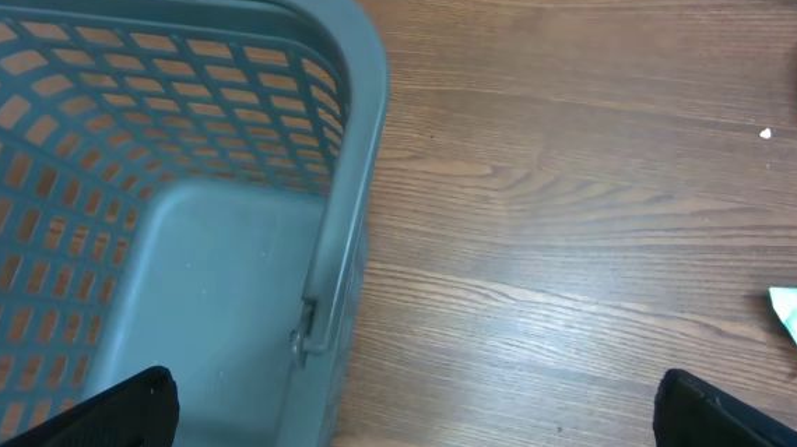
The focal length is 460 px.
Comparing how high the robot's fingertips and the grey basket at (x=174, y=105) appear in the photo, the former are lower.
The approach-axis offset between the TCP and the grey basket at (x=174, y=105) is 10.9 inches.
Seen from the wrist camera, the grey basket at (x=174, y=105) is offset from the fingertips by 7.1 inches left.
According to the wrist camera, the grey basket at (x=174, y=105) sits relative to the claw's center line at 0.4 inches up.
